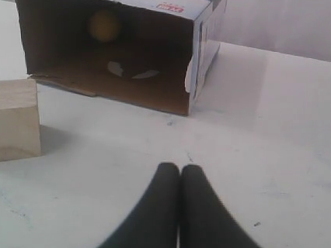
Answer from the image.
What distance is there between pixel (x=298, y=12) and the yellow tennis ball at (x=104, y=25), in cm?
roughly 36.4 cm
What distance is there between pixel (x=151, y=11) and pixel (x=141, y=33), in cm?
roughly 25.3 cm
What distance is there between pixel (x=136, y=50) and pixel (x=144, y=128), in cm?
roughly 22.6 cm
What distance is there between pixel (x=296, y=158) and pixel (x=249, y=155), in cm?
roughly 5.3 cm
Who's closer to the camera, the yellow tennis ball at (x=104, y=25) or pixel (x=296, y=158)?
pixel (x=296, y=158)
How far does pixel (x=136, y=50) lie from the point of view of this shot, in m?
roughly 0.647 m
